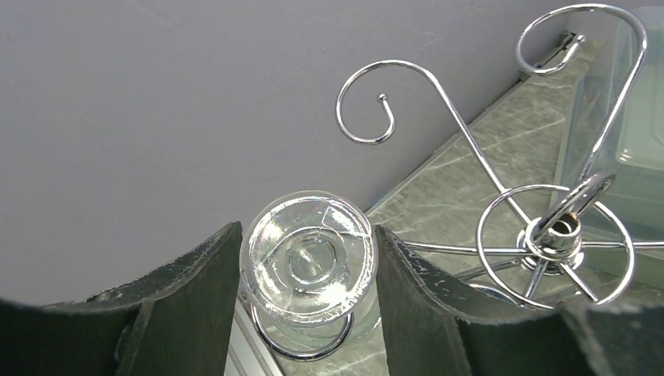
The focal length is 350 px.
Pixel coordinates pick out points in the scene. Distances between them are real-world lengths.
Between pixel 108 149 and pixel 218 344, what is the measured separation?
0.719ft

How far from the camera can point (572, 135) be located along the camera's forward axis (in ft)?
1.255

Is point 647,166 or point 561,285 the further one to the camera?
point 561,285

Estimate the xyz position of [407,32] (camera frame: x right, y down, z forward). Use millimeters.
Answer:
(81, -167, 379)

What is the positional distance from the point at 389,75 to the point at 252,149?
0.180 meters

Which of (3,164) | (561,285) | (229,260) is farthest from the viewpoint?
(561,285)

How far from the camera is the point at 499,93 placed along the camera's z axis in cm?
61.4

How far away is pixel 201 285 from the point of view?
9.2 centimetres

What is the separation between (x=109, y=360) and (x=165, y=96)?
0.247 metres

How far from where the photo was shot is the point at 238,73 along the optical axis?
289 mm

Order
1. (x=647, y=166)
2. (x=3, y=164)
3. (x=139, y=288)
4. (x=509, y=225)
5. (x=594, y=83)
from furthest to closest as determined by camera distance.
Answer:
(x=509, y=225) → (x=594, y=83) → (x=647, y=166) → (x=3, y=164) → (x=139, y=288)

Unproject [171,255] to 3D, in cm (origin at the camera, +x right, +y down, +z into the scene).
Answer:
(-17.2, 7.2, 37.2)

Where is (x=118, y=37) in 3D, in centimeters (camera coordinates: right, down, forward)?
(-13.7, -9.7, 22.2)

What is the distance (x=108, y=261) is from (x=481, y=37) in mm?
512

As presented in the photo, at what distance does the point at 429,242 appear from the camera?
1.598 feet

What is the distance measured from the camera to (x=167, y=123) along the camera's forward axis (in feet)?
0.912

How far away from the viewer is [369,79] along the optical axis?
38.7 cm

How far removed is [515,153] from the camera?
0.522 m

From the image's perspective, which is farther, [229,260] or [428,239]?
[428,239]

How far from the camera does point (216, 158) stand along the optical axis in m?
0.328

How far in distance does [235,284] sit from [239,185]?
0.254m

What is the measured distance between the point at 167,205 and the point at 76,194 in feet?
0.249

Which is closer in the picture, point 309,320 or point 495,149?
point 309,320
